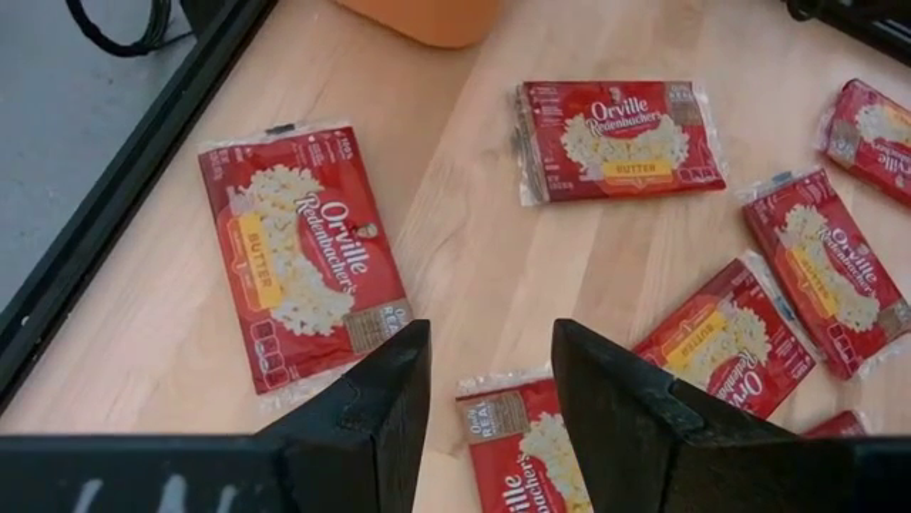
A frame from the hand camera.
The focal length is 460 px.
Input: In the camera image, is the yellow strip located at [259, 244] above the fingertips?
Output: Yep
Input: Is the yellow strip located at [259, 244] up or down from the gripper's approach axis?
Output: Down
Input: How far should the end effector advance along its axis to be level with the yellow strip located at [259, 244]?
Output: 0.179 m
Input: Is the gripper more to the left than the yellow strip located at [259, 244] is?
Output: Nope
